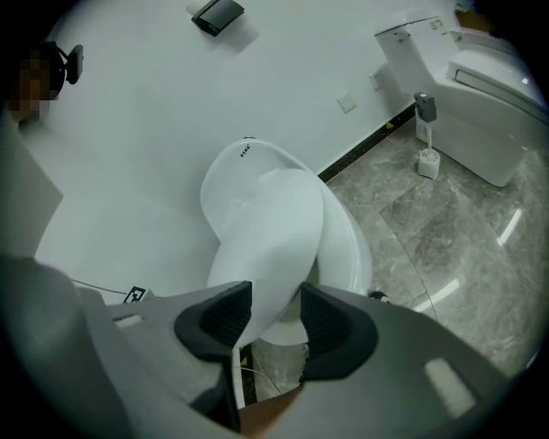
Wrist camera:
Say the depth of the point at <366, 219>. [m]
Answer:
I'd estimate 0.566 m.
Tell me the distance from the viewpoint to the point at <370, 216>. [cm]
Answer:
Depth: 56.0 cm.
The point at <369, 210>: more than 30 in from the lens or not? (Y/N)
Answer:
N
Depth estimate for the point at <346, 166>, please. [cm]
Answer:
78.7 cm.
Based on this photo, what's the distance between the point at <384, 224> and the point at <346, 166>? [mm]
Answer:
Roughly 482 mm in a straight line.
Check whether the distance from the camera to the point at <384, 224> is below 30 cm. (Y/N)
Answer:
N
